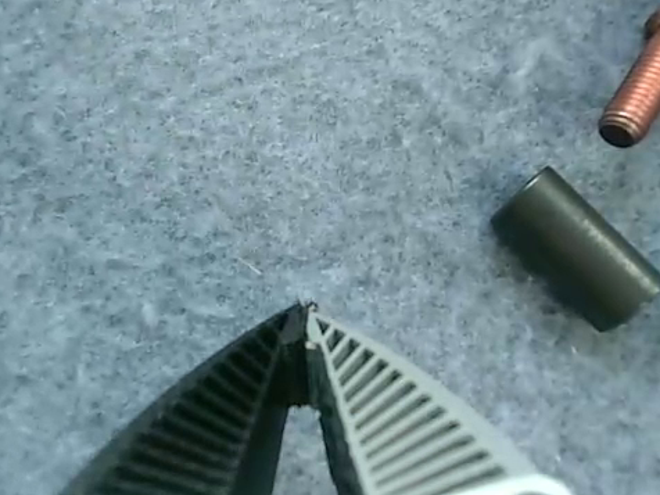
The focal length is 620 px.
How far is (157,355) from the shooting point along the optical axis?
5.71 inches

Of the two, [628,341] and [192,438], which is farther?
[628,341]

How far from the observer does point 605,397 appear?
0.445 feet

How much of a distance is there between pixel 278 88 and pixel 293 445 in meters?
0.084

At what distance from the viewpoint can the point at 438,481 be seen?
0.271 feet

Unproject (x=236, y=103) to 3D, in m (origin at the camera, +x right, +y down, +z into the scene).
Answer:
(-0.023, -0.035, 0.153)

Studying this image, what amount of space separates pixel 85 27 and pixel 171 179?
0.155ft

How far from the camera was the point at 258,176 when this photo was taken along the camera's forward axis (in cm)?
15.0

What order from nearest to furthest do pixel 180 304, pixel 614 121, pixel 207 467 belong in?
pixel 207 467 → pixel 614 121 → pixel 180 304

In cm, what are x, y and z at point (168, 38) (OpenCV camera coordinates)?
(-4.1, -5.3, 15.7)

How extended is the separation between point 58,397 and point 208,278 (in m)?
0.043

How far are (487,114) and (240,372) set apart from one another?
84 mm

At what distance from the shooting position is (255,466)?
9.9 centimetres

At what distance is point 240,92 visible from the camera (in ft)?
0.503

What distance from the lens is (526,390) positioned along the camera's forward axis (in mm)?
137

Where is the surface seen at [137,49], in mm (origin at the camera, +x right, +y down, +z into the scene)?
(-48, -50, 157)

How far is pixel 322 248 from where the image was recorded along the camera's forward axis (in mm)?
146

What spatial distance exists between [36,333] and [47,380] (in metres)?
0.011

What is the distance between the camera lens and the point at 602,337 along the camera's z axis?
5.42 inches

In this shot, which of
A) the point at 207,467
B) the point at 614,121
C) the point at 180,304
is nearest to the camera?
the point at 207,467

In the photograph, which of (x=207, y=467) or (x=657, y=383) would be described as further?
(x=657, y=383)

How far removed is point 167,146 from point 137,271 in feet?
0.102

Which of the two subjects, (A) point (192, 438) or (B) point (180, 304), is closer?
(A) point (192, 438)
